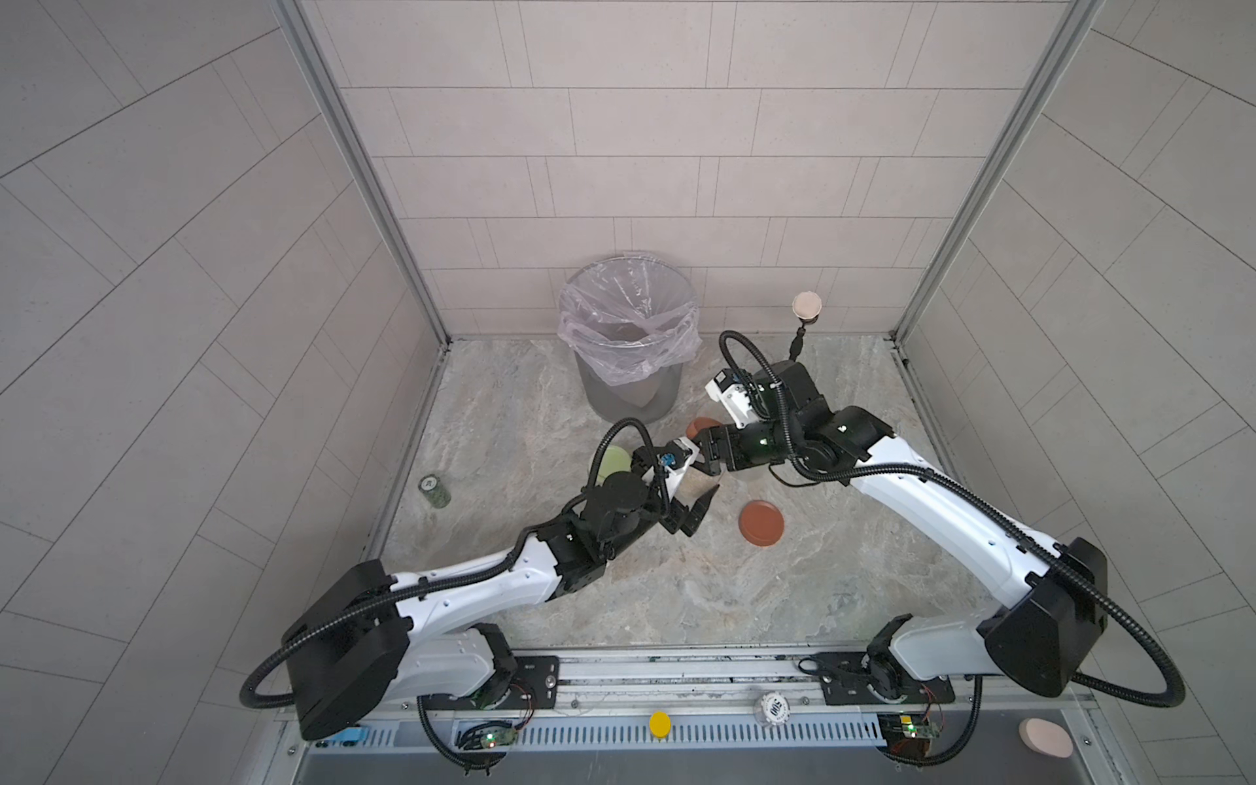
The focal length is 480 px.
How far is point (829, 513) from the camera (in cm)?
92.5
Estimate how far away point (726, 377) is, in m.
0.703
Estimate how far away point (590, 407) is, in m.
1.079
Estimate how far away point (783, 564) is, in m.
0.866
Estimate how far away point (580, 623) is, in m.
0.801
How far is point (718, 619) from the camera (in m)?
0.806
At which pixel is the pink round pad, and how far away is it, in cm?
(1031, 731), 68.1 cm
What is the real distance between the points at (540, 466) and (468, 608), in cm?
51.6
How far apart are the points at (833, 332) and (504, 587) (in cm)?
103.7
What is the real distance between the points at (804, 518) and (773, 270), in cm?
55.7
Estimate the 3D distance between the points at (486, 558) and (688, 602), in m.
0.430
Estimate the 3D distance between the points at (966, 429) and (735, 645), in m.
0.667
